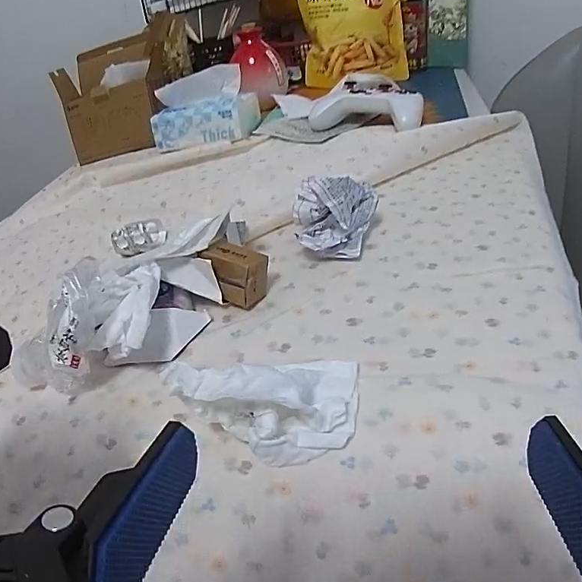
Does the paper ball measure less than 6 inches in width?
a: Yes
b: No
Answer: a: Yes
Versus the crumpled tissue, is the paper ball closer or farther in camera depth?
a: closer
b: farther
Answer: b: farther
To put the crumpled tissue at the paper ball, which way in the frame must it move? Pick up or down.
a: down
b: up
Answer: b: up
